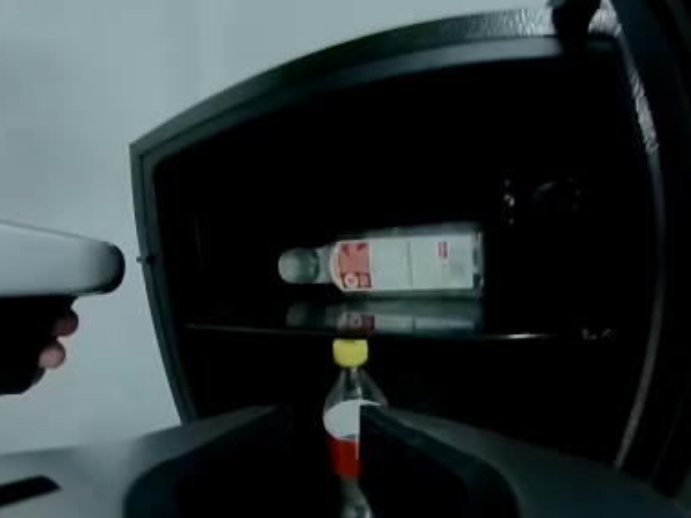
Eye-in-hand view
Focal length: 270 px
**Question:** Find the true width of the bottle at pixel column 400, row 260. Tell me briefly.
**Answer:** The bottle at pixel column 400, row 260: about 5 cm.

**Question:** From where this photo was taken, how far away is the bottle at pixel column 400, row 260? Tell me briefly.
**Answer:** Approximately 21 cm.

